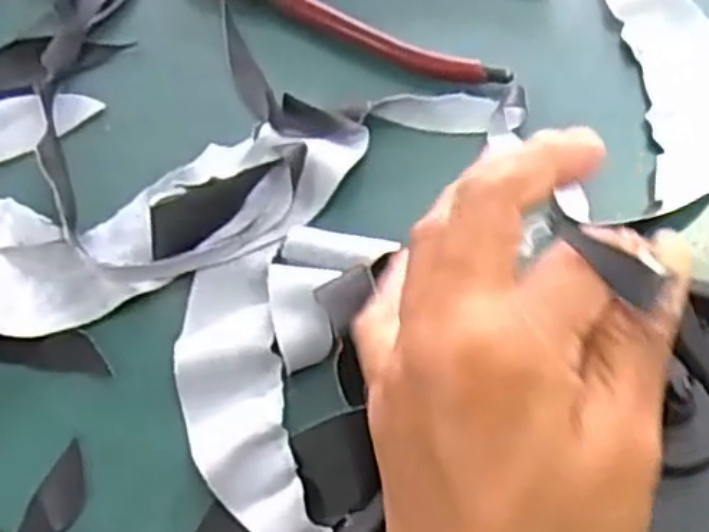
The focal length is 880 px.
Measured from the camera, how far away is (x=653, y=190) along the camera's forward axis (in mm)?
340

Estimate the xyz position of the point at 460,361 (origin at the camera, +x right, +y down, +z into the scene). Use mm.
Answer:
(24, 21, 194)

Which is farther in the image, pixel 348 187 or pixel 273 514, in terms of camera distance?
pixel 348 187

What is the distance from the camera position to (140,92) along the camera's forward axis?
0.39m

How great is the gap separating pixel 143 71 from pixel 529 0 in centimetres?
17.0

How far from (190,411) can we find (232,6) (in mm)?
179

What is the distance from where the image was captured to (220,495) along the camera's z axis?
1.009 ft

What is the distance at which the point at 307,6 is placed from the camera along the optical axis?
0.39 meters

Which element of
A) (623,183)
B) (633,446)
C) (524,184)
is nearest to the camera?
(633,446)

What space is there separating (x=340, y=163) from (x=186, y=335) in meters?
0.09

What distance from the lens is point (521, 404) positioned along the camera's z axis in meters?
0.19

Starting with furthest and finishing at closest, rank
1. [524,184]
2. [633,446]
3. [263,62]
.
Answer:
[263,62] > [524,184] > [633,446]

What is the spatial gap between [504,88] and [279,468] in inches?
6.94

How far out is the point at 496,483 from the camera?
182 millimetres

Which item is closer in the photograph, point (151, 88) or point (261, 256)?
point (261, 256)

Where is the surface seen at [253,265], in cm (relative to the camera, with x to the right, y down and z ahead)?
(-3.7, 0.0, 34.5)

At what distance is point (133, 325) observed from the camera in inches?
13.56

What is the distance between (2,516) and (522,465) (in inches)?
8.45

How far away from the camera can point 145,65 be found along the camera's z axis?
0.40 m

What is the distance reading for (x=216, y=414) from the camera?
1.066 ft

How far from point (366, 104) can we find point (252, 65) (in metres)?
0.06

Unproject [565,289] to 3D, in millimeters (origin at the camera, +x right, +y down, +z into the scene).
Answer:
(49, 5, 200)

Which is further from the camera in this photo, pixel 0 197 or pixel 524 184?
pixel 0 197
